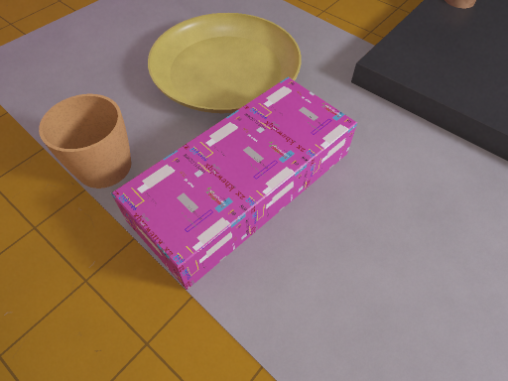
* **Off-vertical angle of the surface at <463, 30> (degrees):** 90
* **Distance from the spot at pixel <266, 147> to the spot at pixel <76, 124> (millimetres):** 136
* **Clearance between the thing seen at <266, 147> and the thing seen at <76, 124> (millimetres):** 26
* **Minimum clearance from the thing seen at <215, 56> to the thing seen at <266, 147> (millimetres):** 4
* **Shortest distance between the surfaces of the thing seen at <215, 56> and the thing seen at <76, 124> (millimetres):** 50
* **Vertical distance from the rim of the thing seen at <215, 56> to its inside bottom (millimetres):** 15
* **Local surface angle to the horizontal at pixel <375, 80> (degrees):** 90
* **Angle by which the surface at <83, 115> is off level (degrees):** 84
